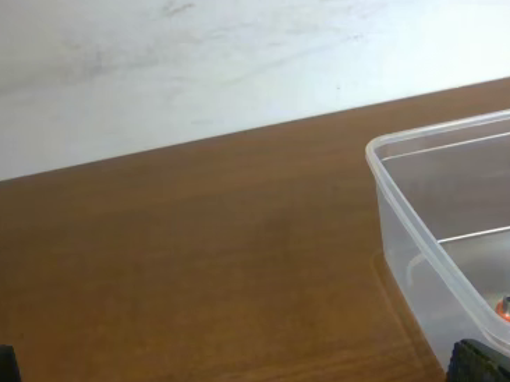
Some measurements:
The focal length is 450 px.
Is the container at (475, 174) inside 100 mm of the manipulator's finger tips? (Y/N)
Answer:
N
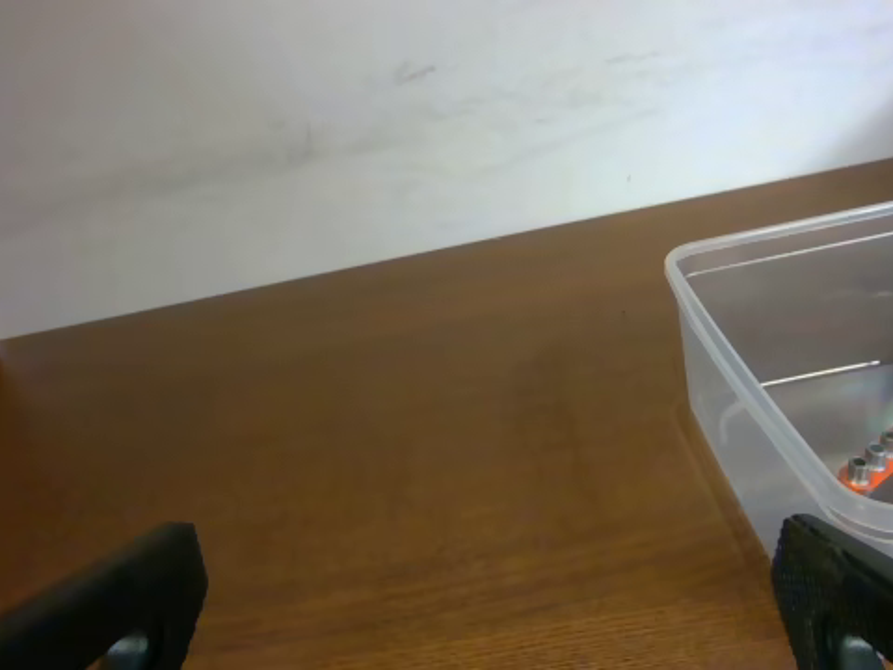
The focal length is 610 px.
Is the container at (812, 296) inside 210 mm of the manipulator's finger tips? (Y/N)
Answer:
N
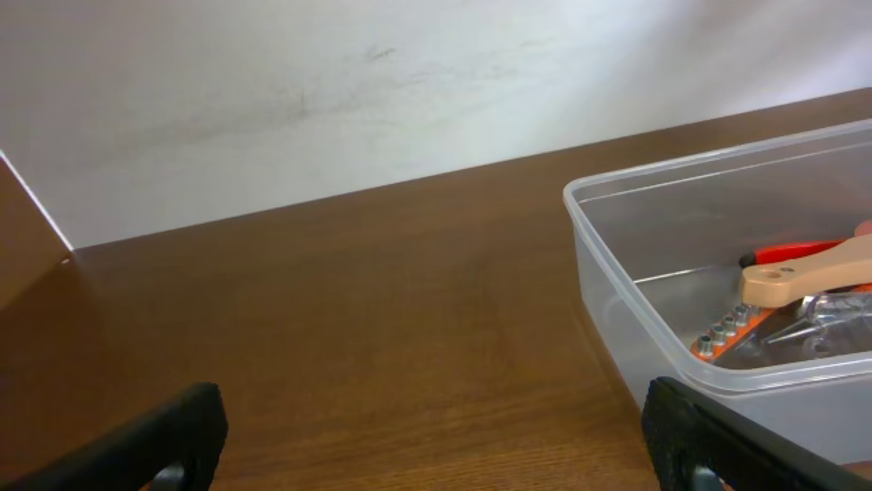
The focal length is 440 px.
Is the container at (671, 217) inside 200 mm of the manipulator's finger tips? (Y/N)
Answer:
N
